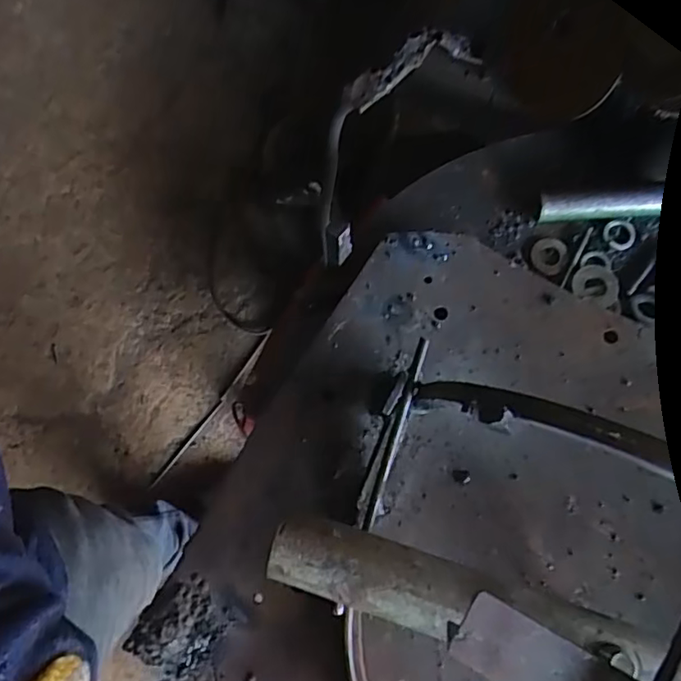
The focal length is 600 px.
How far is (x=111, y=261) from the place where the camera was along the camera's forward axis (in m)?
1.221

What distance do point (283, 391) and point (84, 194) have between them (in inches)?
42.69

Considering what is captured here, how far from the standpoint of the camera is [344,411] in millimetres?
330

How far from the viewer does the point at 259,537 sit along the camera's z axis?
0.314m

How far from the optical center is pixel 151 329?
119.3cm

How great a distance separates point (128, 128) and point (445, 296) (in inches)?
47.66

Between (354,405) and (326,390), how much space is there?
0.058 ft

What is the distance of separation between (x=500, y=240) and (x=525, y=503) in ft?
0.530

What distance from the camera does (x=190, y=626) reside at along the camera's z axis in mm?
296

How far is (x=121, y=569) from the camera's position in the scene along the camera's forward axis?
513 mm

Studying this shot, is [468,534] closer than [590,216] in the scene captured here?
Yes

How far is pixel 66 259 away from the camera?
1.206m

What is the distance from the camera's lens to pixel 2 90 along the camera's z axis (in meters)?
1.326

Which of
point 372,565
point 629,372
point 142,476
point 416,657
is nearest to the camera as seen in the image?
point 372,565

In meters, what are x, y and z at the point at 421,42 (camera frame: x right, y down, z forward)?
(0.051, -0.187, 0.378)

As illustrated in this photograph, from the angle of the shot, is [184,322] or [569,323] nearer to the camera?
[569,323]

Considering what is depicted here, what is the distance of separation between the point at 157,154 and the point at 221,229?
270 mm

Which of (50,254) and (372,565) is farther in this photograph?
(50,254)

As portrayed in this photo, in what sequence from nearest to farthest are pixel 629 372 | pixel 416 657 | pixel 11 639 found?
pixel 11 639 → pixel 416 657 → pixel 629 372

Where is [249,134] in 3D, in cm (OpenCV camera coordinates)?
(-20.1, -45.5, 133.4)

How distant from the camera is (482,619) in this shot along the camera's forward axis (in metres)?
0.210

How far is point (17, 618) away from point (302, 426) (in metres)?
0.173

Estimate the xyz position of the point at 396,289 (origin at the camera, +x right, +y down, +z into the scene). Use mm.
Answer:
(32, -30, 347)
